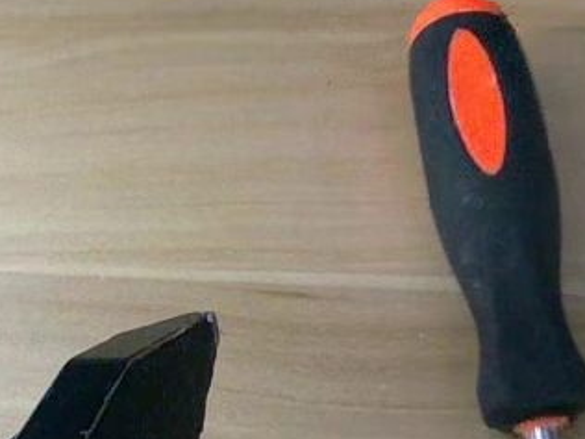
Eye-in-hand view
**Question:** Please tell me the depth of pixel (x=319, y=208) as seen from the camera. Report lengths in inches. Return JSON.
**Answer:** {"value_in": 6.2}

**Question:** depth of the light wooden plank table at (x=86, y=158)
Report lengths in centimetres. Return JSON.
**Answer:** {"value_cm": 18.0}

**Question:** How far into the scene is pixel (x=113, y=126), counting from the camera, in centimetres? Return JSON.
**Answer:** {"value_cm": 18.3}

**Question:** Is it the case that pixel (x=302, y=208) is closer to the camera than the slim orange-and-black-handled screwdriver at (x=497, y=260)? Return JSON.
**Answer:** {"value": false}

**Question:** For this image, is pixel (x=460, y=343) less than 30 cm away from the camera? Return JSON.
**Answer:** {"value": true}

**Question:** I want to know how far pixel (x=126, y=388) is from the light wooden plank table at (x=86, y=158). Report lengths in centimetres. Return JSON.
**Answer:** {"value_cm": 11.3}

